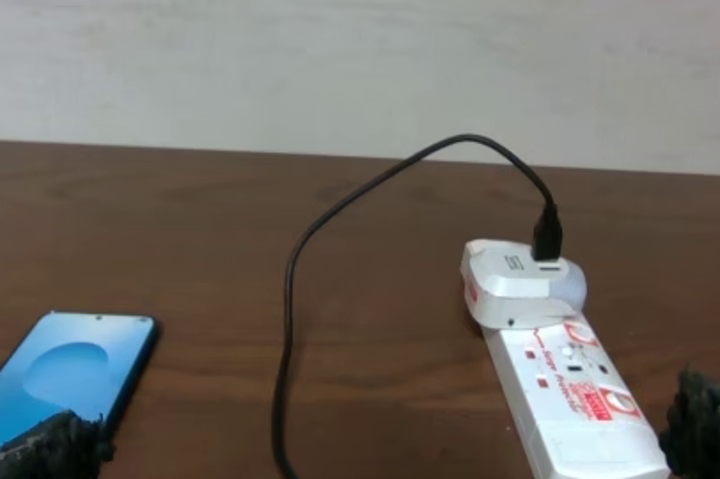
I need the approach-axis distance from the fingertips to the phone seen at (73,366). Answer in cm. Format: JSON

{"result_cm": 18.8}

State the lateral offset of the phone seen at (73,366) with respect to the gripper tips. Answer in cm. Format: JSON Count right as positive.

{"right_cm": -16.1}

